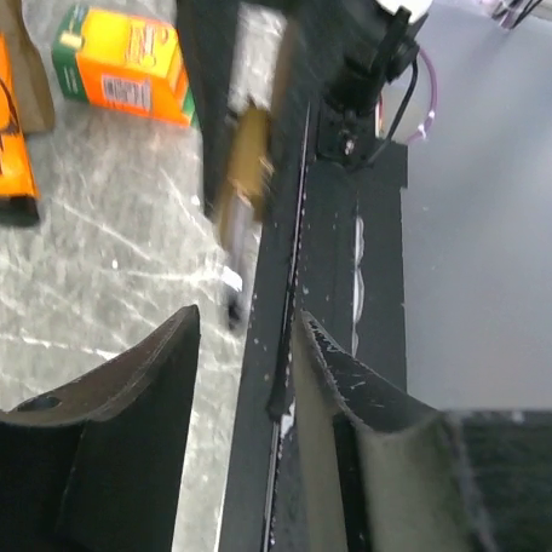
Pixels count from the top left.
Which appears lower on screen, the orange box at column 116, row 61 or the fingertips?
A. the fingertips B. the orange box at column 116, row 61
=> A. the fingertips
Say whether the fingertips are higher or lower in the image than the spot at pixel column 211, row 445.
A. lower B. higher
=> B. higher
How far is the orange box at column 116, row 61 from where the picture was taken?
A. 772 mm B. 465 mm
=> B. 465 mm
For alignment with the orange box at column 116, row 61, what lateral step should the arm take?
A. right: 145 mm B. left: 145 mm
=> B. left: 145 mm
